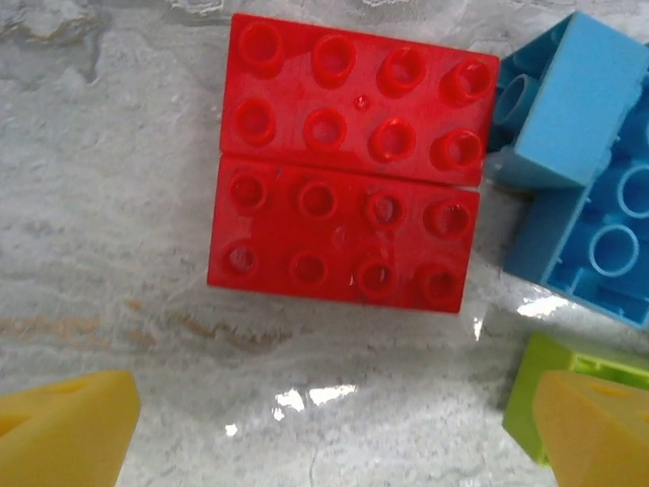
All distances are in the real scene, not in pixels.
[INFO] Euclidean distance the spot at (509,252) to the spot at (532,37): 0.06 m
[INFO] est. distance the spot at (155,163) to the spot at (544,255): 0.11 m
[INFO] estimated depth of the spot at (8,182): 0.11 m
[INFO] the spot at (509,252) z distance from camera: 0.12 m
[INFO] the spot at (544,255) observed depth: 0.10 m
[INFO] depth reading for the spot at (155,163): 0.11 m
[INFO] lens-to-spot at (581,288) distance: 0.11 m
